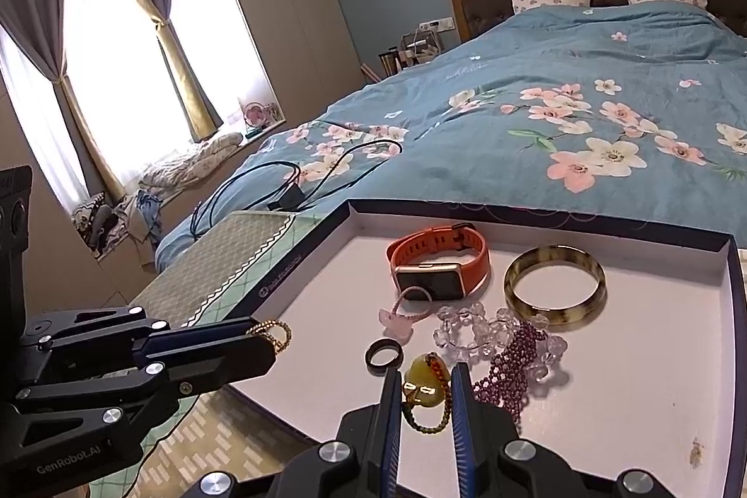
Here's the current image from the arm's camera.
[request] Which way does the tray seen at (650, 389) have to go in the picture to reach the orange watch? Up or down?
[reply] up
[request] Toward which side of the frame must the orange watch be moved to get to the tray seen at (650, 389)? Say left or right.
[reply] right
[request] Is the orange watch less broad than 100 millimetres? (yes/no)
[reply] yes
